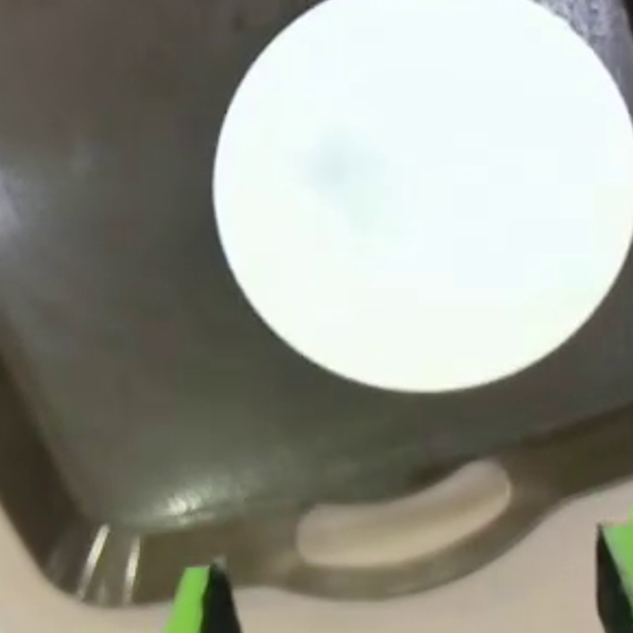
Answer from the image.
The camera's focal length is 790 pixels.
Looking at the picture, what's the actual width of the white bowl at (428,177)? 11.0 centimetres
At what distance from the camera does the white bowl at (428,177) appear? I'd estimate 20.7 centimetres.
